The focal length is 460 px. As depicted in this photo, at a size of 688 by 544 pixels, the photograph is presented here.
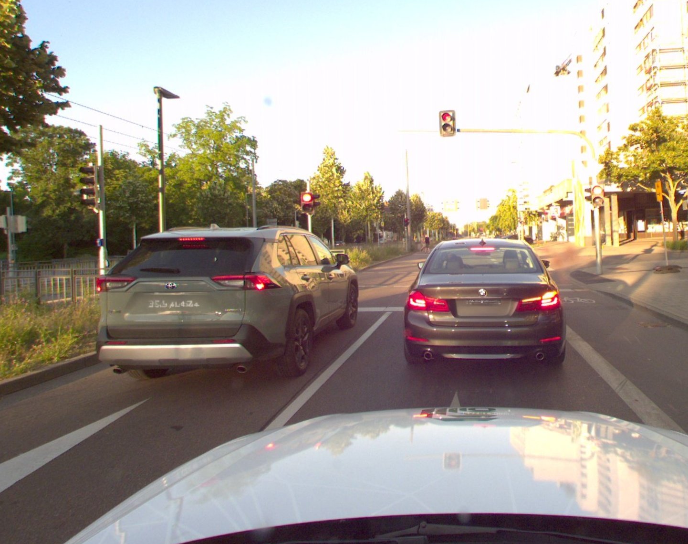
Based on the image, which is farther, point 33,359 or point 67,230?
point 67,230

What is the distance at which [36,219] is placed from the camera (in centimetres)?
5976

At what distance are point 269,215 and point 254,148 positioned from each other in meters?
10.6

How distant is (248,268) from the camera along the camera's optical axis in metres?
4.62

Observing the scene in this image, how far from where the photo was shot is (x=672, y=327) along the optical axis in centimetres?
645

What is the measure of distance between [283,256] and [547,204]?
5757 cm

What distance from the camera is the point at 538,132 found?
15036 millimetres

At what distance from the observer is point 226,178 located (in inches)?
2798

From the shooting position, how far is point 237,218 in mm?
65382

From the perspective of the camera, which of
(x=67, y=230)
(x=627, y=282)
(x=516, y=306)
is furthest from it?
(x=67, y=230)

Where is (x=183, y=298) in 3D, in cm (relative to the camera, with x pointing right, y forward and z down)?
(-142, 483, 23)

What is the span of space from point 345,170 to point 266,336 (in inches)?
917

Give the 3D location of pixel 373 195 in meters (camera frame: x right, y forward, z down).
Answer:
(2.39, 34.85, -5.72)

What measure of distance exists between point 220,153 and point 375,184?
48402 millimetres

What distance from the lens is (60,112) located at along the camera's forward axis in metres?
8.14

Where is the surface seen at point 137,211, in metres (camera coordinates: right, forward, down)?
(-11.68, 30.85, -3.66)

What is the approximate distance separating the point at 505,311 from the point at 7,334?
20.8ft

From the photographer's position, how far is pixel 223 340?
15.6 feet

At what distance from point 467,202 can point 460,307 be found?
2785 inches

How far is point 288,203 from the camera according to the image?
8043 centimetres

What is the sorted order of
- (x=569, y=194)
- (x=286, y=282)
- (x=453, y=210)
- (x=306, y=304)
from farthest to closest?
(x=453, y=210)
(x=569, y=194)
(x=306, y=304)
(x=286, y=282)

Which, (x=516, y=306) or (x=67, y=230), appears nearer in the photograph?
(x=516, y=306)

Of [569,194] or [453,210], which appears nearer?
[569,194]
